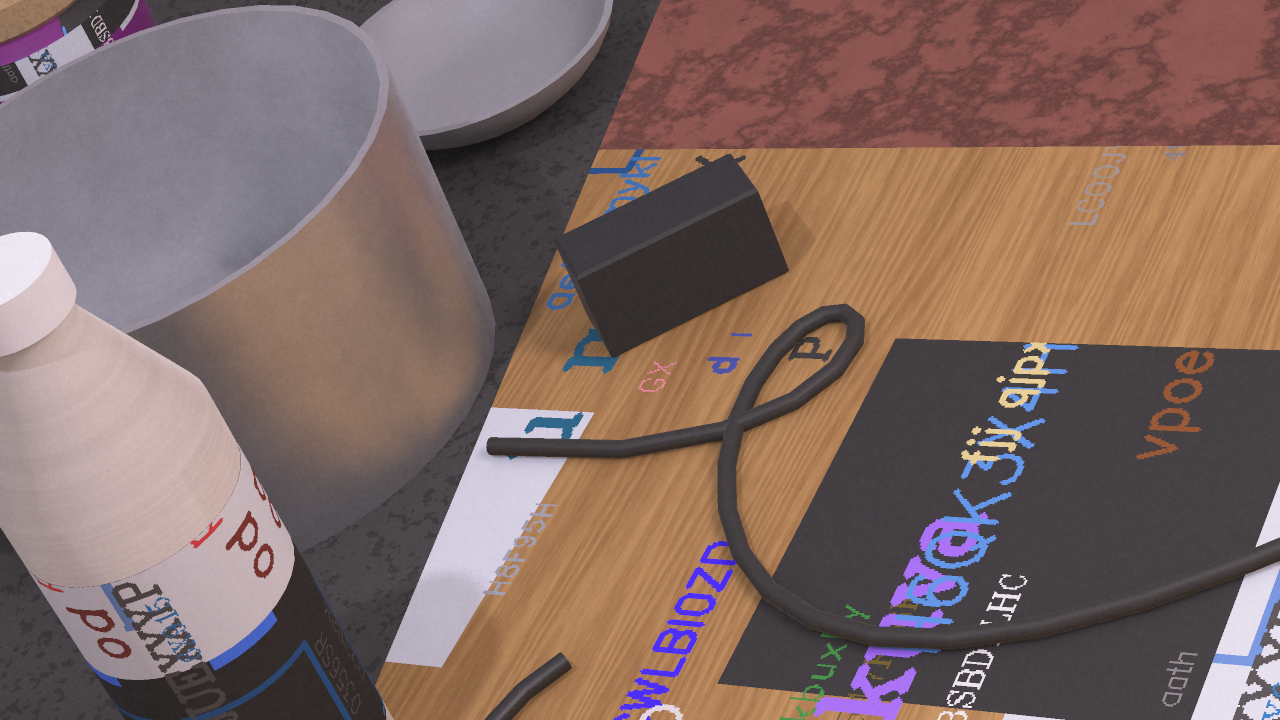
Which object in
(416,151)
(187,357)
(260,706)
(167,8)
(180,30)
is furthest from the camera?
(167,8)

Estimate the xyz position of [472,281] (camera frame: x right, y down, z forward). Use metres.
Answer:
(-0.052, -0.024, 0.891)

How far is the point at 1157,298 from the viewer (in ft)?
2.65

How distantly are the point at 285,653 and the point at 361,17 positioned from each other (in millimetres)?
426

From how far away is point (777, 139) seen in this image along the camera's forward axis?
233.0cm

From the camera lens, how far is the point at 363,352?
32.80 inches

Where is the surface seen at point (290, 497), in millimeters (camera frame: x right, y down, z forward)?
(-102, 40, 839)

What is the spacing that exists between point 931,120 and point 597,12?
130.0cm

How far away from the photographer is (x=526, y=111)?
964 mm

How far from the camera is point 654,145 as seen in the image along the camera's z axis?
2.38m

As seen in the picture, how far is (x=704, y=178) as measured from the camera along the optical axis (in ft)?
2.85

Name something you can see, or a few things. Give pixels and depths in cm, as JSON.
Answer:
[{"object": "pot", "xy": [220, 182], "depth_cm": 96.1}, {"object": "bowl", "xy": [485, 60], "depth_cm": 102.6}]

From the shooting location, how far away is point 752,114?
2370mm

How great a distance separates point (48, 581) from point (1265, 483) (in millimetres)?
308

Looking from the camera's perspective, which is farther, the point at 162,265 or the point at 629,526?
the point at 162,265

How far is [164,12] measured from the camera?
1148 millimetres

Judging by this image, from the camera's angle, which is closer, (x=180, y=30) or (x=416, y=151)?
(x=416, y=151)

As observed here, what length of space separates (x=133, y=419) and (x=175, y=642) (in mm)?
60
